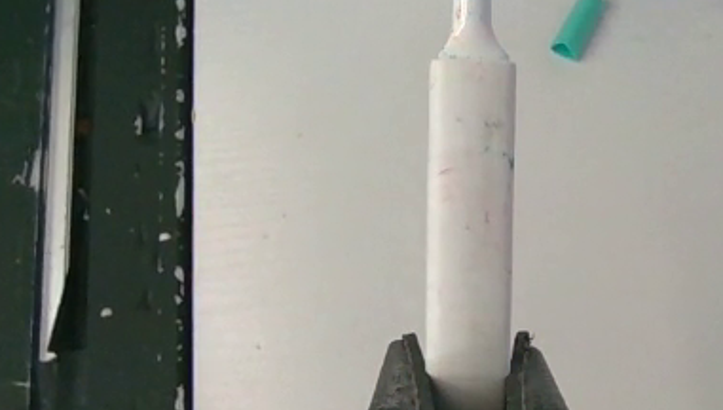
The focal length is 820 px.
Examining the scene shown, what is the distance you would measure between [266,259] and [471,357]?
241 millimetres

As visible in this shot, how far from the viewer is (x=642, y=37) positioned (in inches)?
13.95

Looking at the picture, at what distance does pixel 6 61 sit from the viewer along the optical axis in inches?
15.46

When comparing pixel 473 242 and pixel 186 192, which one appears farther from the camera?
pixel 186 192

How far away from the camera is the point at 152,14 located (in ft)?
1.290

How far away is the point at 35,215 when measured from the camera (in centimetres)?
36.7

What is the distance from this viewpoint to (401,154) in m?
0.355

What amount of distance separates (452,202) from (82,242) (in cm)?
28.1

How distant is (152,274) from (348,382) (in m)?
0.094

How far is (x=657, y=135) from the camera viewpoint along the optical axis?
33.9 cm

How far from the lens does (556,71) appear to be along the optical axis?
35.6 centimetres

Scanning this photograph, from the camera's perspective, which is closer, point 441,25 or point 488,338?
point 488,338

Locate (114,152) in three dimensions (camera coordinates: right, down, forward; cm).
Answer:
(-10.4, -2.2, 37.4)

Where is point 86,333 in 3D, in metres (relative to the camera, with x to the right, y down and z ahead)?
(-0.110, 0.053, 0.350)

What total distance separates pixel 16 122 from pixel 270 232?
4.83 inches

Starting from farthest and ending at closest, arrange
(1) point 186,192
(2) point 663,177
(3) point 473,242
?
(1) point 186,192 > (2) point 663,177 > (3) point 473,242

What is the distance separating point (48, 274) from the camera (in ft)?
1.178

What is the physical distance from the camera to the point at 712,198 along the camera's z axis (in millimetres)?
327

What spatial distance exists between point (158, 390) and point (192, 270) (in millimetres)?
51

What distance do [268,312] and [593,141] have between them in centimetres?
15.4

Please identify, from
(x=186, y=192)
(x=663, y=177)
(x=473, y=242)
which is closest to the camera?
(x=473, y=242)

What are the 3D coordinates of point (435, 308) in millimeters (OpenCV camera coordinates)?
(11, 15, 117)

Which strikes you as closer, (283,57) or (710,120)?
(710,120)
